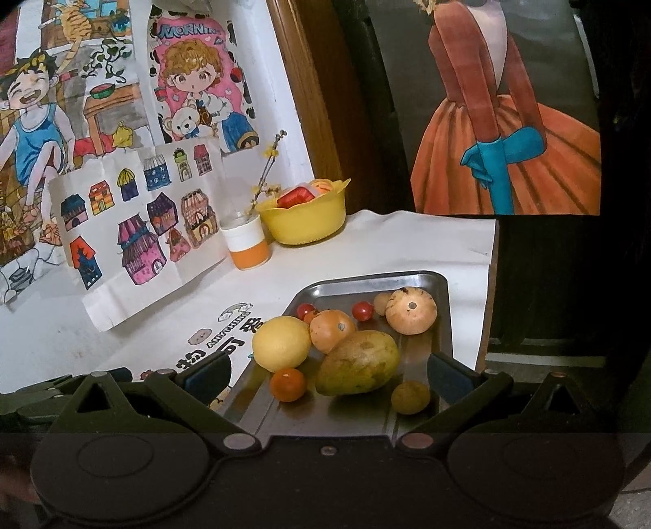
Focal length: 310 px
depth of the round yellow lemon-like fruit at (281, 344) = 11 in.
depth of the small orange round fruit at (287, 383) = 10 in.
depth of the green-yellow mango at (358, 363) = 9 in.
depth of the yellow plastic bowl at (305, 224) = 23 in.
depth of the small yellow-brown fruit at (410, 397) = 8 in.
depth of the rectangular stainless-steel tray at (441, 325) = 11 in.
